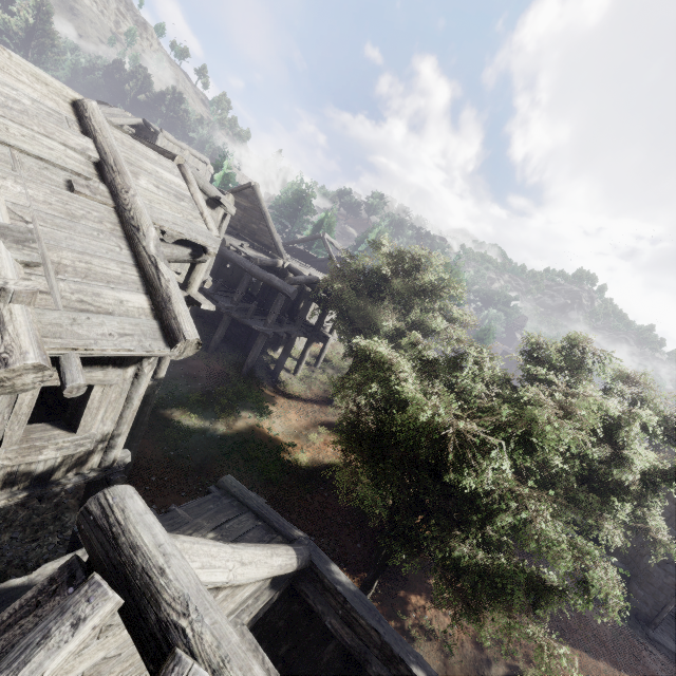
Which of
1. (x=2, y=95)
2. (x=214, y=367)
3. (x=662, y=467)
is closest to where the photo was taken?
(x=2, y=95)

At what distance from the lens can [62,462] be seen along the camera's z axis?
18.4 ft

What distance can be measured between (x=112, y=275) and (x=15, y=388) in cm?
227

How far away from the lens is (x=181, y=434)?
12.4 metres

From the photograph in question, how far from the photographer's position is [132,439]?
989 cm

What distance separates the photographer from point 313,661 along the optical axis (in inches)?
257

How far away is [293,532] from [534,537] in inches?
178

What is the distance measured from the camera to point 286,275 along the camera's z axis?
19094mm

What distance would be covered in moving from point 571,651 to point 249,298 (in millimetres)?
19485

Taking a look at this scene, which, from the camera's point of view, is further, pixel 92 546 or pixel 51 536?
pixel 51 536

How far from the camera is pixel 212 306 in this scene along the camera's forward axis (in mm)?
9117

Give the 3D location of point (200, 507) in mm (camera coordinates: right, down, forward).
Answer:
(-2831, 3482, 6941)

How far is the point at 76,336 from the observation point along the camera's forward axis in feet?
14.2

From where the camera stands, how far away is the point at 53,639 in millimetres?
1599

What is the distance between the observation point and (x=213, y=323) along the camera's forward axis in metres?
20.4

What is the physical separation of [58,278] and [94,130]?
162 inches

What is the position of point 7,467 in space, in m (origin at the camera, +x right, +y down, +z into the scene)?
(-4.80, 1.88, 4.92)

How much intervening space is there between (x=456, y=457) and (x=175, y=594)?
5367mm

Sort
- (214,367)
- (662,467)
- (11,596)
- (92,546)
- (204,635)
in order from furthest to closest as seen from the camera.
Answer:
(214,367) > (662,467) > (11,596) > (92,546) > (204,635)

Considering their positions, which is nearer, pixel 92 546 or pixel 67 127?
pixel 92 546

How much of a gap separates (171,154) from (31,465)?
8212 millimetres

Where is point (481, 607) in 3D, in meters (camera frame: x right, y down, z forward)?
(2.49, 4.70, 5.88)

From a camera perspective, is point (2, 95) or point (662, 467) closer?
point (2, 95)
